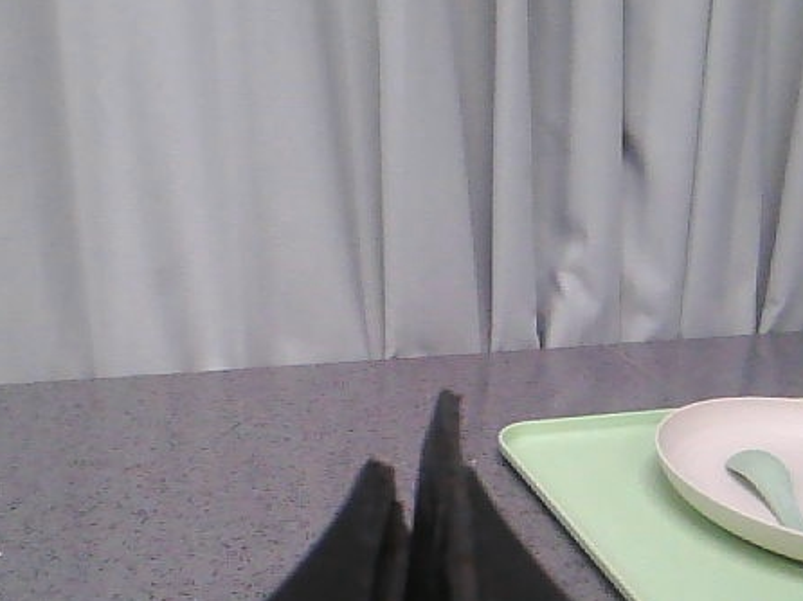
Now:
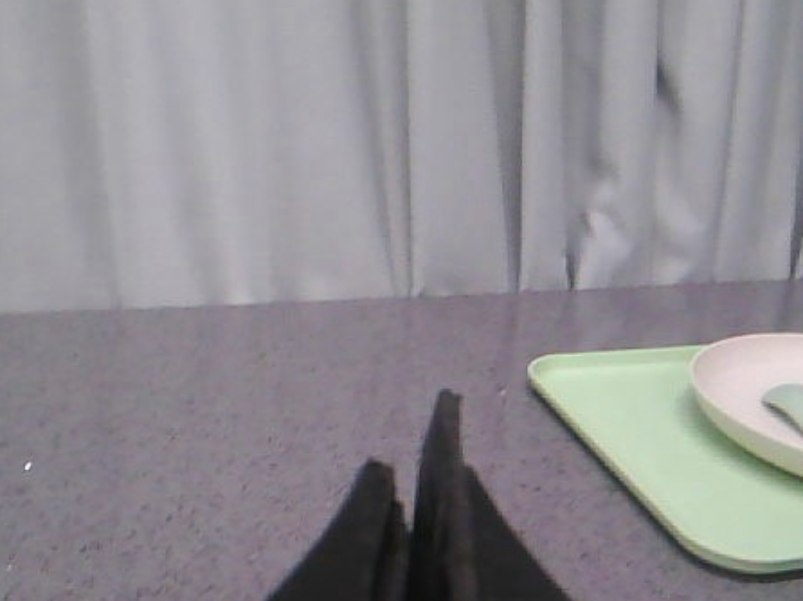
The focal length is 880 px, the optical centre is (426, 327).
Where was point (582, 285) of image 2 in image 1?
[552, 344]
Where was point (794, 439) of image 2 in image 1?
[757, 511]
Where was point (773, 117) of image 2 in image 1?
[733, 178]
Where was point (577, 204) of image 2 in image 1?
[546, 263]
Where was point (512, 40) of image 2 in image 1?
[478, 110]
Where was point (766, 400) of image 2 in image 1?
[729, 467]
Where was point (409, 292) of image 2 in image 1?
[383, 354]
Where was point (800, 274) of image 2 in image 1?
[764, 329]
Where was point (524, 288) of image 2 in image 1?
[496, 349]
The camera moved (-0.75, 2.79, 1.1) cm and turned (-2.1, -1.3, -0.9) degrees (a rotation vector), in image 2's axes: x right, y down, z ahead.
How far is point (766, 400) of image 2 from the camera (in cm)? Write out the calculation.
In image 1: (729, 467)
Lens distortion: small
With the camera's turn undone = (729, 467) rotated by (2.1, 1.3, 0.9) degrees = (748, 440)
Disparity in y = 440 − 400 = 40 px
Pixels from centre = 440 − 327 = 113 px
Depth = (focal length × move down − pixels from centre × move ahead) ÷ disparity = (880 × 2.79 − 113 × 1.1) ÷ 40 = (2455.2 − 124.3) ÷ 40 = 2330.9 ÷ 40 = 58.3 cm
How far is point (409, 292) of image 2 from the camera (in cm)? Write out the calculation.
In image 1: (383, 354)
Lens distortion: small
With the camera's turn undone = (383, 354) rotated by (2.1, 1.3, 0.9) degrees = (403, 321)
Disparity in y = 321 − 292 = 29 px
Pixels from centre = 321 − 327 = -6 px
Depth = (focal length × move down − pixels from centre × move ahead) ÷ disparity = (880 × 2.79 − (-6) × 1.1) ÷ 29 = (2455.2 − (-6.6)) ÷ 29 = 2461.8 ÷ 29 = 84.9 cm
